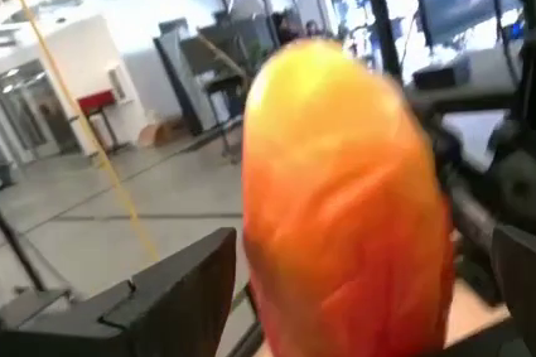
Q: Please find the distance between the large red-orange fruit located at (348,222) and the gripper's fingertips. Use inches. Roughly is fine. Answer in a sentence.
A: The gap is 1 in.
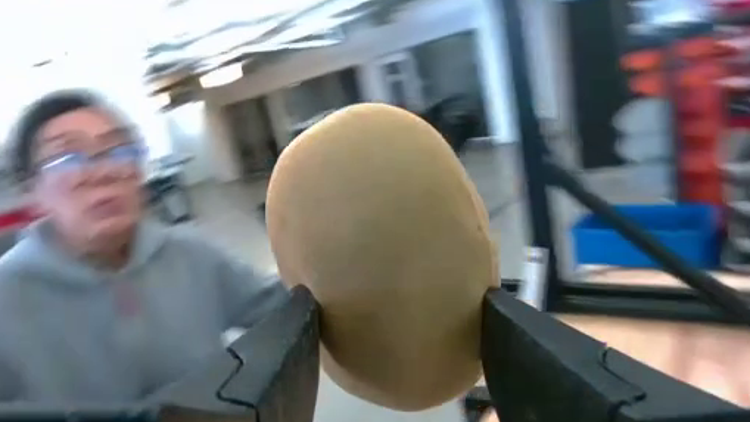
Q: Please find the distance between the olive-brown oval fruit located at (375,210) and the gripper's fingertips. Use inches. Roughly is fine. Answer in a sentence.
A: The gap is 1 in.
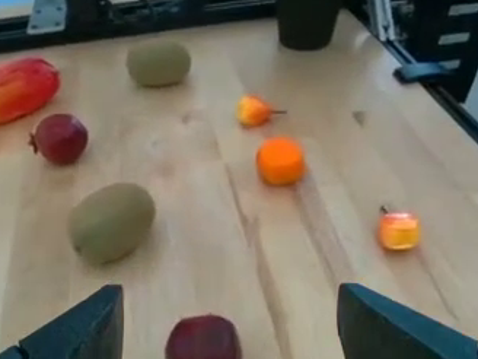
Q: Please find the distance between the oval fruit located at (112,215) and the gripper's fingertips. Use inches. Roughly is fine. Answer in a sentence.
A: The gap is 10 in.
